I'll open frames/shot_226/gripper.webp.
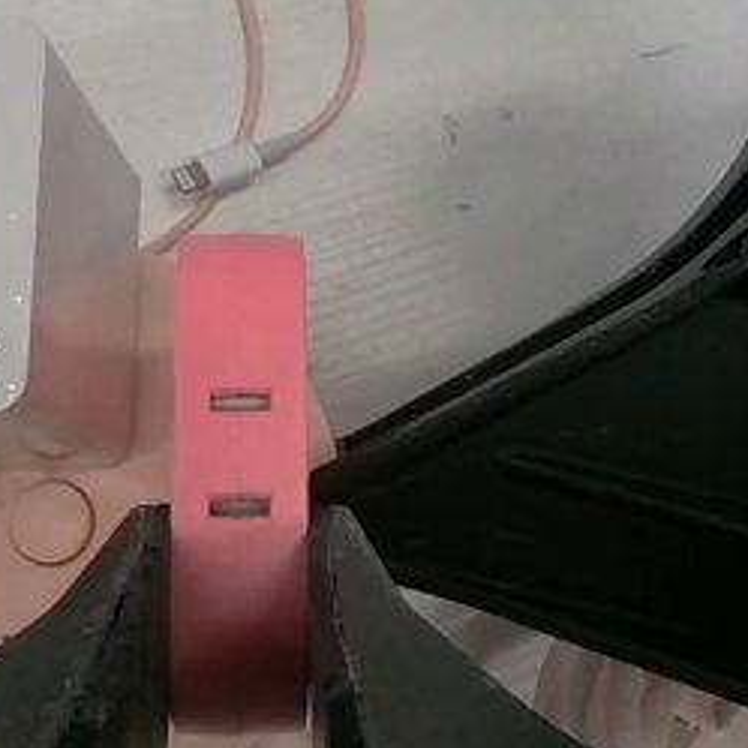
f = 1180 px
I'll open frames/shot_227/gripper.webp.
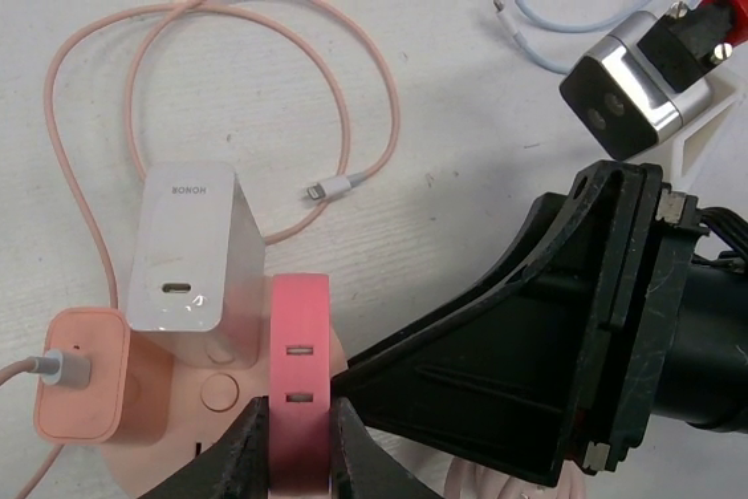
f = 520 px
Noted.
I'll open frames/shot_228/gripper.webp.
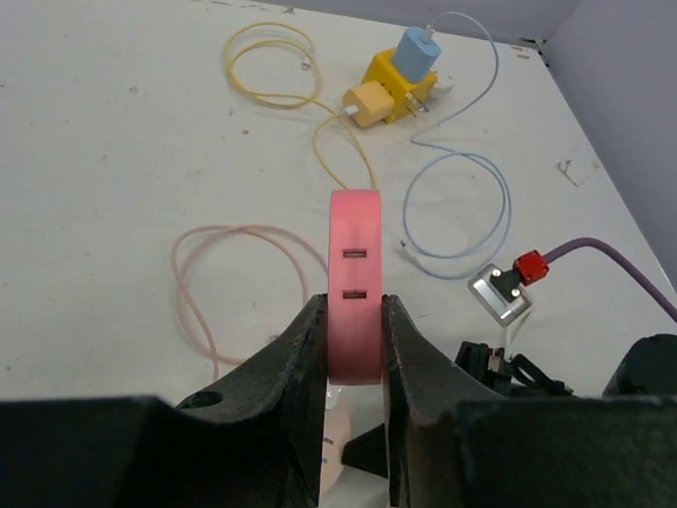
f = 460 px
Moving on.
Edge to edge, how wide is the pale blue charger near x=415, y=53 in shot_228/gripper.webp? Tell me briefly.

roughly 4.4 cm

